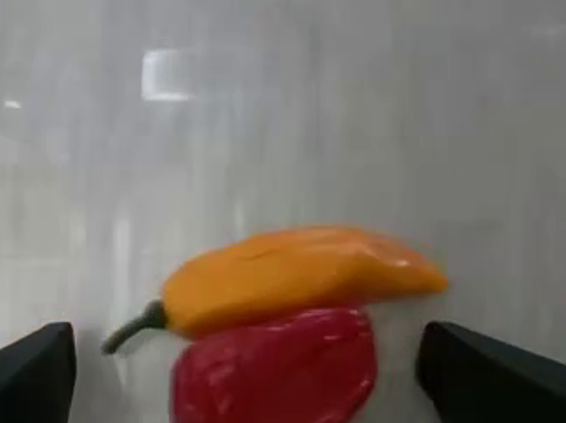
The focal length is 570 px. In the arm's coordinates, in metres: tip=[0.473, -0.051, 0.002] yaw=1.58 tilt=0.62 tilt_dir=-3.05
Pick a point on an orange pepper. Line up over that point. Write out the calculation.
Orange pepper: at (293, 275)
Going straight down, the gripper lands at: (253, 357)
Gap right in the picture ≈ 0.007 m
Gap up in the picture ≈ 0.013 m
Picture right, in the arm's axes = (cos(yaw), sin(yaw)) = (cos(1.58), sin(1.58)) = (-0.009, 1.000)
Picture up, in the arm's axes = (-sin(yaw), cos(yaw)) = (-1.000, -0.009)
Move = gap right · picture right + gap up · picture up = 0.007 · (-0.009, 1.000) + 0.013 · (-1.000, -0.009) = (-0.013, 0.007) m
Goal = tip + move = (0.473, -0.051) + (-0.013, 0.007) = (0.460, -0.044) m
Length of the move = √((-0.013)² + 0.007²) = 0.015 m
Already lined up (within 0.02 m)? 0.015 < 0.02, so yes
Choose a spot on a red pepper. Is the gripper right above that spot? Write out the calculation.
Red pepper: at (270, 397)
Going straight down, the gripper lands at: (253, 357)
Gap right in the picture ≈ 0.002 m
Gap up in the picture ≈ -0.008 m
Picture right, in the arm's axes = (cos(yaw), sin(yaw)) = (cos(1.58), sin(1.58)) = (-0.009, 1.000)
Picture up, in the arm's axes = (-sin(yaw), cos(yaw)) = (-1.000, -0.009)
Move = gap right · picture right + gap up · picture up = 0.002 · (-0.009, 1.000) + (-0.008) · (-1.000, -0.009) = (0.008, 0.002) m
Goal = tip + move = (0.473, -0.051) + (0.008, 0.002) = (0.481, -0.049) m
Length of the move = √(0.008² + 0.002²) = 0.008 m
Lined up (within 0.02 m)? 0.008 < 0.02, so yes
